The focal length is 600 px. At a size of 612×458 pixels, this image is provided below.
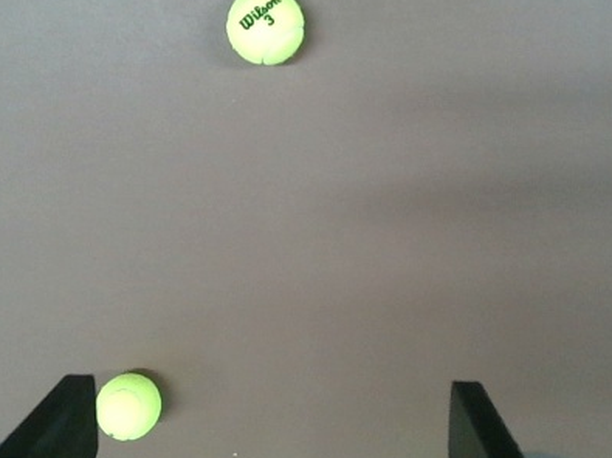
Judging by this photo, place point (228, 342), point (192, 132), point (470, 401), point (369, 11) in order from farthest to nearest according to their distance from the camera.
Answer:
point (228, 342), point (192, 132), point (369, 11), point (470, 401)

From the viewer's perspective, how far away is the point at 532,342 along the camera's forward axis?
2.161 ft

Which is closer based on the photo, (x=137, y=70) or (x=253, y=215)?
(x=137, y=70)

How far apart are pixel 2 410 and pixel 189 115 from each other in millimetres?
408

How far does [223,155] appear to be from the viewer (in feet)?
1.971

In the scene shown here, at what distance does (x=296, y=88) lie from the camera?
57.9cm

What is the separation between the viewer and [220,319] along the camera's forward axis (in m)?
0.656

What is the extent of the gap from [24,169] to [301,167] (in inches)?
11.12

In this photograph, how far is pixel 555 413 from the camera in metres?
0.685

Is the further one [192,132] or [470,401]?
[192,132]

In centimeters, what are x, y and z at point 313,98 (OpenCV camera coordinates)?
(0.8, -12.8, 58.1)

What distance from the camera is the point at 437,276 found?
63.7 centimetres

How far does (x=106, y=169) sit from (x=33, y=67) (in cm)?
12.0

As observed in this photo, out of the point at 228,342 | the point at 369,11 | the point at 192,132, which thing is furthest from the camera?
the point at 228,342

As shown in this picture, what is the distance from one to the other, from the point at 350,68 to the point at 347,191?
122 mm

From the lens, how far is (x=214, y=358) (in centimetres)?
67.0

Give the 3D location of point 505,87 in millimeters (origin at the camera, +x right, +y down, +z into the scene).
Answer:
(195, -138, 575)

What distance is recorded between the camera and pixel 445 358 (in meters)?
0.666

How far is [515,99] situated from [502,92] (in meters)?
0.015

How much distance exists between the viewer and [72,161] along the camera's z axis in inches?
23.82

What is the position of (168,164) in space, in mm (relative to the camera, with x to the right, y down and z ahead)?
(-139, -65, 605)

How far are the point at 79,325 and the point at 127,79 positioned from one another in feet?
0.898

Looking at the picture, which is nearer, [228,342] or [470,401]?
[470,401]
